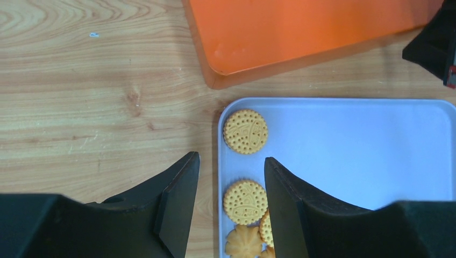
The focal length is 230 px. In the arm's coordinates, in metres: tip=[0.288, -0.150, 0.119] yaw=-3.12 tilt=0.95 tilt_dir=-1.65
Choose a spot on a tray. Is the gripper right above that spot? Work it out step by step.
Tray: at (372, 146)
Spot straight below the gripper: (217, 154)
Error right in the image ≈ 0.188 m
Error up in the image ≈ 0.013 m
Image right, in the arm's axes = (cos(yaw), sin(yaw)) = (cos(-3.12), sin(-3.12)) = (-1.000, -0.022)
Image up, in the arm's axes = (-sin(yaw), cos(yaw)) = (0.022, -1.000)
Move = error right × image right + error up × image up = 0.188 × (-1.000, -0.022) + 0.013 × (0.022, -1.000) = (-0.188, -0.017) m
Goal = tip + move = (0.288, -0.150) + (-0.188, -0.017) = (0.100, -0.167) m
Length of the move = √((-0.188)² + (-0.017)²) = 0.189 m
Lined up (within 0.02 m)? 0.189 ≥ 0.02, so no
